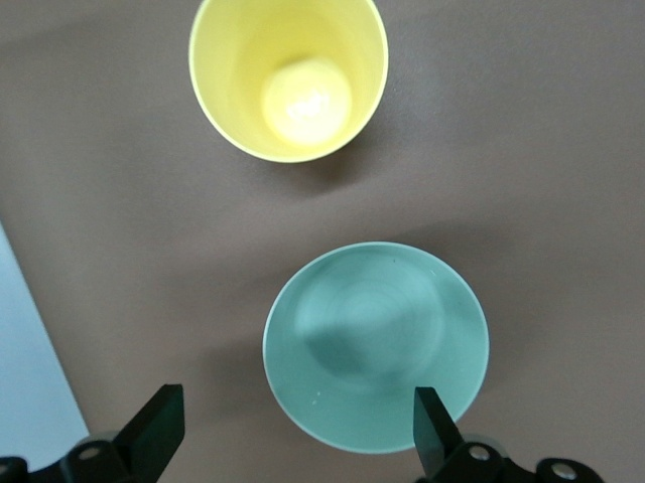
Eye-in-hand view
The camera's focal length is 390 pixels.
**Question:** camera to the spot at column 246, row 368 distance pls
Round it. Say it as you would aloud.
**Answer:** twenty-six centimetres

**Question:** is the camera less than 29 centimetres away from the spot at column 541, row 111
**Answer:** yes

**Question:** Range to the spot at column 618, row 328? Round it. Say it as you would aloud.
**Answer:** twenty-four centimetres

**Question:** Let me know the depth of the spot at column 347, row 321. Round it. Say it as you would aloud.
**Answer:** twenty-four centimetres

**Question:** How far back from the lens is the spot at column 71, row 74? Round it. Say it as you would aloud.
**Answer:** twenty-three centimetres

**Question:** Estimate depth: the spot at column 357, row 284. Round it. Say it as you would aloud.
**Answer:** twenty-four centimetres

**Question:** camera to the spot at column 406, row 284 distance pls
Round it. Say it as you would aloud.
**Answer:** twenty-three centimetres

